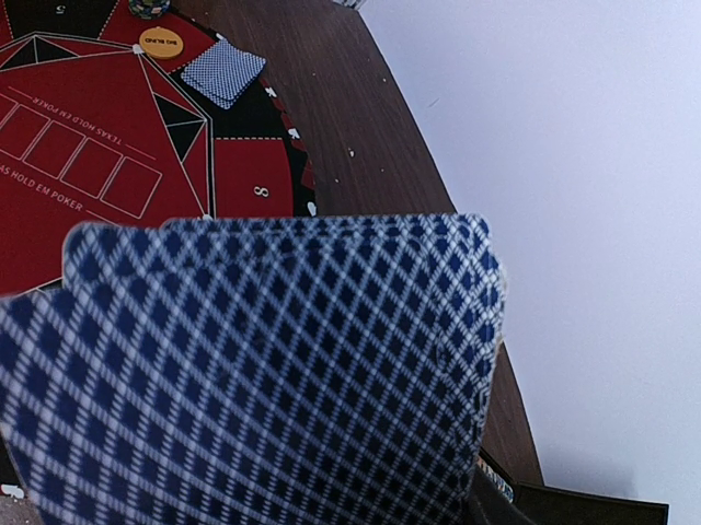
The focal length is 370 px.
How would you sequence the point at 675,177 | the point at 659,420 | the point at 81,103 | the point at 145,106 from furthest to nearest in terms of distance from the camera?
the point at 659,420 → the point at 675,177 → the point at 145,106 → the point at 81,103

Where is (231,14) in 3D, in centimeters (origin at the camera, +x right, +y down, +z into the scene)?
(-15.9, -31.4, 38.7)

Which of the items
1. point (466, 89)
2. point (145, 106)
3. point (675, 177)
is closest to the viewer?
point (145, 106)

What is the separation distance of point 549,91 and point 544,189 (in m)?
0.136

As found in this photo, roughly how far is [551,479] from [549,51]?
2.060 ft

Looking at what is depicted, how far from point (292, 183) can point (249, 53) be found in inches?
7.32

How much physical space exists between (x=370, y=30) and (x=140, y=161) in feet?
1.782

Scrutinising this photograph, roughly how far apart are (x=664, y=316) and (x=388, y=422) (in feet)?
1.546

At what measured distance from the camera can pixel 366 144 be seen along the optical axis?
0.453m

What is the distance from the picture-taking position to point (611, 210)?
38.3cm

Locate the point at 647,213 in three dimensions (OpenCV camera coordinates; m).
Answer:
(0.351, -0.055, 0.350)

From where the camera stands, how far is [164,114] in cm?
28.4

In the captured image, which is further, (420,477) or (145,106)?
(145,106)

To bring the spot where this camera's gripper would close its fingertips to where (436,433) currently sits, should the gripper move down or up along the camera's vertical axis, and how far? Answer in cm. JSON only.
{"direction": "up", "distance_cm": 2.5}

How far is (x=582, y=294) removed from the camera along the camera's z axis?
422 mm

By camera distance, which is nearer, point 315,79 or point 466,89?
point 315,79

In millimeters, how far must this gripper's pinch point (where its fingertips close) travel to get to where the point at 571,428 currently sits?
498

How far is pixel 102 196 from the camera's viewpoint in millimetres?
228

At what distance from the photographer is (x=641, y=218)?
357 millimetres

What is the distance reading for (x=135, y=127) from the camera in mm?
262

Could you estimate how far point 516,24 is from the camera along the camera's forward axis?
43.0 centimetres

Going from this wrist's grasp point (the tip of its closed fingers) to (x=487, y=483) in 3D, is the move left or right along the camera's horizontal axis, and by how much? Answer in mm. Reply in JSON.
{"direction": "right", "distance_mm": 26}

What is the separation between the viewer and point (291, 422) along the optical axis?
0.163 ft

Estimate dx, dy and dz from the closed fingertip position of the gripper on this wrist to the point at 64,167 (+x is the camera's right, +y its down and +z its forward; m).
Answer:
(-0.219, -0.123, 0.120)

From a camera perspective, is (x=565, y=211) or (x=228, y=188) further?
(x=565, y=211)

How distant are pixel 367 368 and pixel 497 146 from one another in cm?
50.6

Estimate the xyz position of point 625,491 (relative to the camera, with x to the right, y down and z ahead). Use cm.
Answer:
(39.4, 33.9, 36.8)
